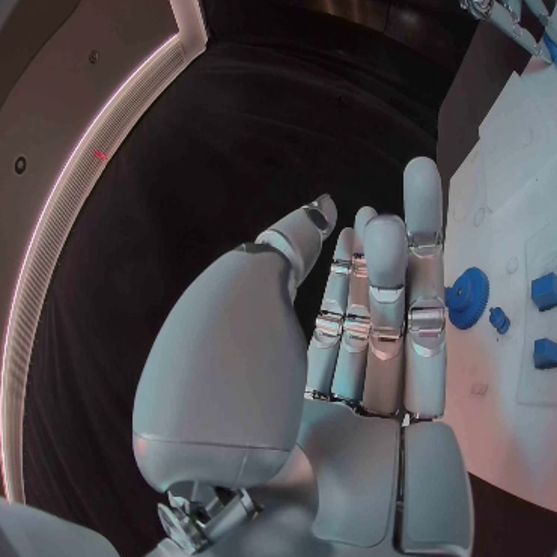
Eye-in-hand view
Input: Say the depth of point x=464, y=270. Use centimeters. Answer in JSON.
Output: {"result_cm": 20.6}
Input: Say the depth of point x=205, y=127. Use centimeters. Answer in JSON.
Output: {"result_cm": 62.3}
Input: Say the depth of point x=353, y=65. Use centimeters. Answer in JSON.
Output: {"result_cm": 66.4}
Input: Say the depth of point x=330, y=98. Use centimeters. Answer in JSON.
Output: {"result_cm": 61.8}
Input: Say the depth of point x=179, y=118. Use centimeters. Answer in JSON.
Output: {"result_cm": 65.0}
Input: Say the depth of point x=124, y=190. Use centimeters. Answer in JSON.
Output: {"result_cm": 61.2}
